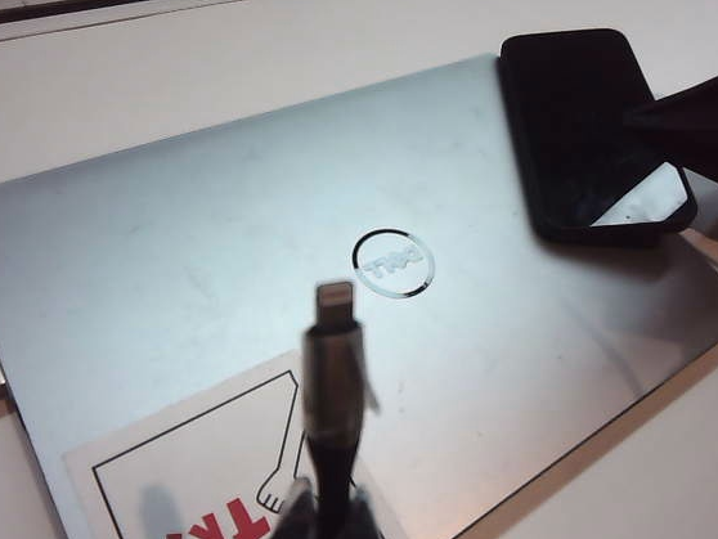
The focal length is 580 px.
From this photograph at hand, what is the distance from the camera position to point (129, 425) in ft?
0.715

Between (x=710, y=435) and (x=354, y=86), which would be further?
(x=354, y=86)

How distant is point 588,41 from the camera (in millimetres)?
404

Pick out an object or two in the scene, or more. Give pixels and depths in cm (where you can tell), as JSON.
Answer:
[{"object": "charging cable", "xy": [331, 412]}, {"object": "phone", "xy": [588, 137], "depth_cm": 34.7}, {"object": "Dell logo", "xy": [391, 261], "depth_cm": 28.1}]

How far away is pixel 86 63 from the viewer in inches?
13.86

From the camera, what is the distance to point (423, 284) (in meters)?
0.276

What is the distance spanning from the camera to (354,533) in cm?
8.3

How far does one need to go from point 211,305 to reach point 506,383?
13.2 cm

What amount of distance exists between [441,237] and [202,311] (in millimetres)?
122

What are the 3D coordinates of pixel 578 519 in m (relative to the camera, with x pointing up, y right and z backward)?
(-0.106, 0.093, -0.243)

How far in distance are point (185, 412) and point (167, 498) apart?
0.103 ft

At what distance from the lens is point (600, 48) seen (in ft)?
1.317

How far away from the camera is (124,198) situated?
0.276m

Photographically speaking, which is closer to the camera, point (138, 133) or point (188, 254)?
point (188, 254)

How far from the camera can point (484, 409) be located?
24.4 centimetres

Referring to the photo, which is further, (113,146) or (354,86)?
(354,86)

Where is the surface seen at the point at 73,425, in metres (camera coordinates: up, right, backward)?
(-0.056, -0.102, -0.215)

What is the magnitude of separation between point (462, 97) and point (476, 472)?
0.756ft
